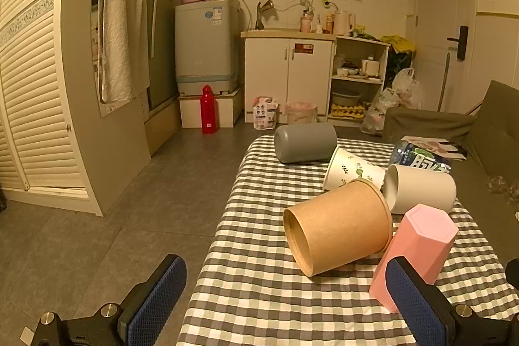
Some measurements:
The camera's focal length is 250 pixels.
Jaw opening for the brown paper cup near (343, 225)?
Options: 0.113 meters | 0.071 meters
0.071 meters
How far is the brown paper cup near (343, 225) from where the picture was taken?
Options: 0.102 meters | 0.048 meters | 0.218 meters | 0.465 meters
0.218 meters
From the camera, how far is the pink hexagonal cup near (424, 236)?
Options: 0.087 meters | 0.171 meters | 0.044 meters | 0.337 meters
0.171 meters
